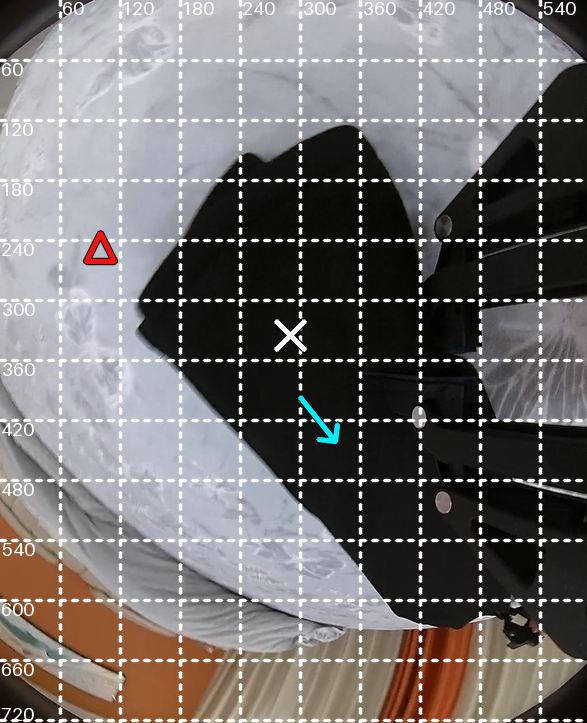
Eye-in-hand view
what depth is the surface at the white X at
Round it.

5 in

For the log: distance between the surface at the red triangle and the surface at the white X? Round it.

5 in

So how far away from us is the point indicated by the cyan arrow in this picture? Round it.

6 in

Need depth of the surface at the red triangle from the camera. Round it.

5 in

